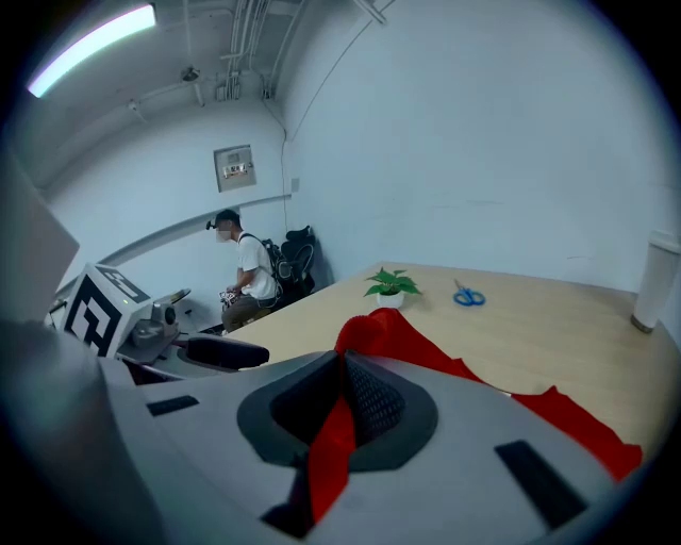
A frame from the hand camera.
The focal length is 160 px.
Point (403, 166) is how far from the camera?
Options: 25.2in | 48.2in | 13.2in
25.2in
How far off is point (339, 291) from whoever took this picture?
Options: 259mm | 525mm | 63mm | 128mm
525mm
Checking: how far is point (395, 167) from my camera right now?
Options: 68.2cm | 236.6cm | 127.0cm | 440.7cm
68.2cm
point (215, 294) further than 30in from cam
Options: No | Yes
Yes
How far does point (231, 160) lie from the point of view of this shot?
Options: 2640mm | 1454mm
1454mm
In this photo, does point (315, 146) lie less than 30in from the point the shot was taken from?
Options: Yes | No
No
